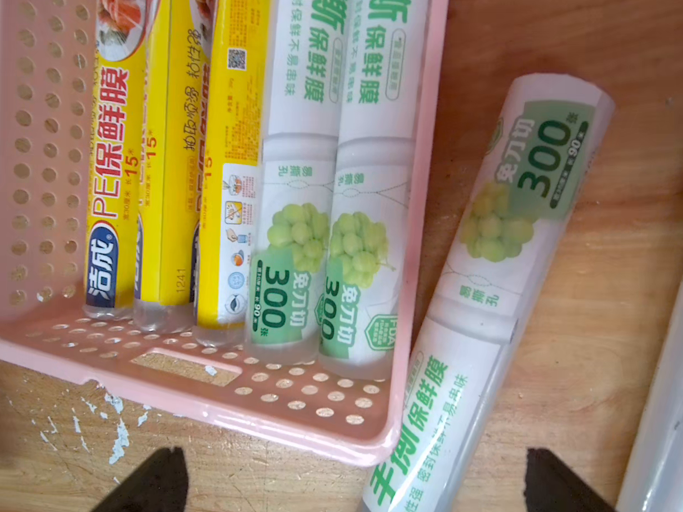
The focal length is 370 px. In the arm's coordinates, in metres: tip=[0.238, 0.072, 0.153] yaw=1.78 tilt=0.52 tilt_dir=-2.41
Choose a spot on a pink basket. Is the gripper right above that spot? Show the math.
Pink basket: at (325, 414)
Spot straight below the gripper: (404, 390)
Error right in the picture ≈ -0.041 m
Error up in the picture ≈ -0.021 m
Picture right, in the arm's axes = (cos(yaw), sin(yaw)) = (cos(1.78), sin(1.78)) = (-0.208, 0.978)
Picture up, in the arm's axes = (-sin(yaw), cos(yaw)) = (-0.978, -0.208)
Move = error right * picture right + error up * picture up = -0.041 * (-0.208, 0.978) + (-0.021) * (-0.978, -0.208) = (0.029, -0.036) m
New position = tip + move = (0.238, 0.072) + (0.029, -0.036) = (0.267, 0.036) m
Distance to move = sqrt(0.029^2 + (-0.036)^2) = 0.046 m
Lined up (within 0.02 m)? 0.046 >= 0.02, so no
